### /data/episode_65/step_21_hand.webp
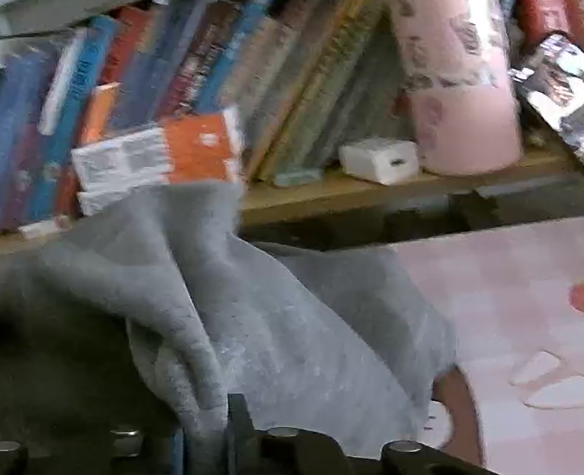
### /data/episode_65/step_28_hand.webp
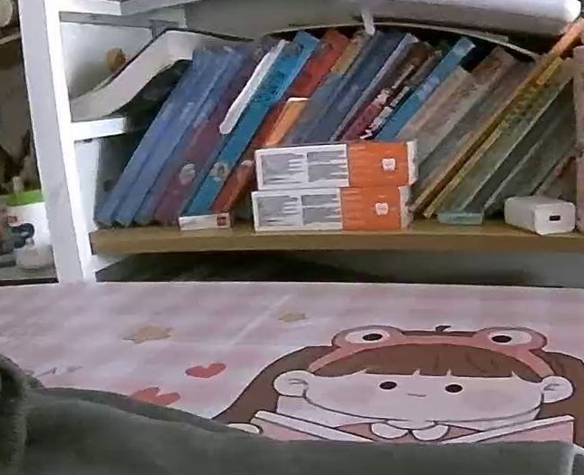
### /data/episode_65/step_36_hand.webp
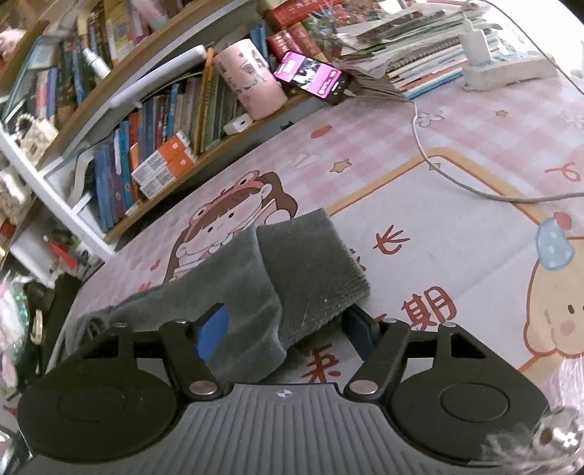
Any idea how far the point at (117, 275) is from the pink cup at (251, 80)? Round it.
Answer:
48 cm
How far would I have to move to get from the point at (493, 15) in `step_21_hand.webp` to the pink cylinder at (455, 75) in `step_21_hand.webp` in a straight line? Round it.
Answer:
6 cm
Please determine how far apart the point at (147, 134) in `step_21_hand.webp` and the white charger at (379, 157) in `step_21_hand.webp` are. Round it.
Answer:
20 cm
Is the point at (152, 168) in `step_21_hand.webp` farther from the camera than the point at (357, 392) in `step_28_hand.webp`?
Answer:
yes
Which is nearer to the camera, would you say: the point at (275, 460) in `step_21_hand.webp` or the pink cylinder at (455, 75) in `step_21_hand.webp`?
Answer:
the point at (275, 460) in `step_21_hand.webp`
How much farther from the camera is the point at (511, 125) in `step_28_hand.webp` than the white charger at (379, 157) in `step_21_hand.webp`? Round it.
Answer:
18 cm
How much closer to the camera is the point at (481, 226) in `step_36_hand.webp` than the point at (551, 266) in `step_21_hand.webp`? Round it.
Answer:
19 cm
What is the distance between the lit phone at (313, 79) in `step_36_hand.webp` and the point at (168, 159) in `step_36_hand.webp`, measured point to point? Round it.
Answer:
35 cm
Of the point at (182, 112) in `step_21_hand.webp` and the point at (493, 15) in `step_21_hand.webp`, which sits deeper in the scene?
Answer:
the point at (182, 112) in `step_21_hand.webp`
